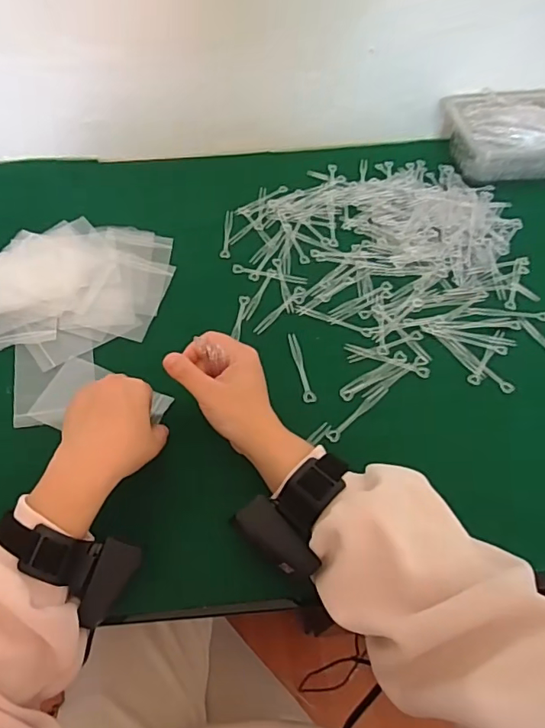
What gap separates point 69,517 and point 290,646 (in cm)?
78.9

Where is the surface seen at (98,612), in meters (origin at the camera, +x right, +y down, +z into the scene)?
(-0.130, 0.186, 0.344)

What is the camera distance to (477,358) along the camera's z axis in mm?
580

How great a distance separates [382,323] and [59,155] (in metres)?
0.473

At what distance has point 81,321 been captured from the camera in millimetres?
536

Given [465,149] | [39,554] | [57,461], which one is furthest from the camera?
[465,149]

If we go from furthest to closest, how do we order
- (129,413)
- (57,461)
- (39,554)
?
(129,413) → (57,461) → (39,554)

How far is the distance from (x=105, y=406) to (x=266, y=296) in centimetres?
26.1

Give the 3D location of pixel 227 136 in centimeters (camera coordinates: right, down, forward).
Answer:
(-7.0, -29.3, 72.7)

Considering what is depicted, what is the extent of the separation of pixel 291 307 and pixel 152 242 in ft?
0.608

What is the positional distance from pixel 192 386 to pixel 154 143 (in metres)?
0.428

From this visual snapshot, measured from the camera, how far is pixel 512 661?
30.8cm

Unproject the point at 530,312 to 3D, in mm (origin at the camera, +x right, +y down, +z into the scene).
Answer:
(267, -47, 633)

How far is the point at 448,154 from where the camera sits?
2.610 feet

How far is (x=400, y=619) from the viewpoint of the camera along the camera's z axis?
1.126 ft

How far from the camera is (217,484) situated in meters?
0.518

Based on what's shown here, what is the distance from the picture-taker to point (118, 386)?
0.406 m

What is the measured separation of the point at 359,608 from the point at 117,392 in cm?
24.3

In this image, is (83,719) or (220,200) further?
(220,200)

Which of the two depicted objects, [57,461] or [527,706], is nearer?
[527,706]

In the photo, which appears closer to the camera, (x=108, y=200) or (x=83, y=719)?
(x=83, y=719)

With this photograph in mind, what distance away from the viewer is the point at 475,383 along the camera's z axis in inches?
22.10

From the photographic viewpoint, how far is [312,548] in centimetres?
38.6
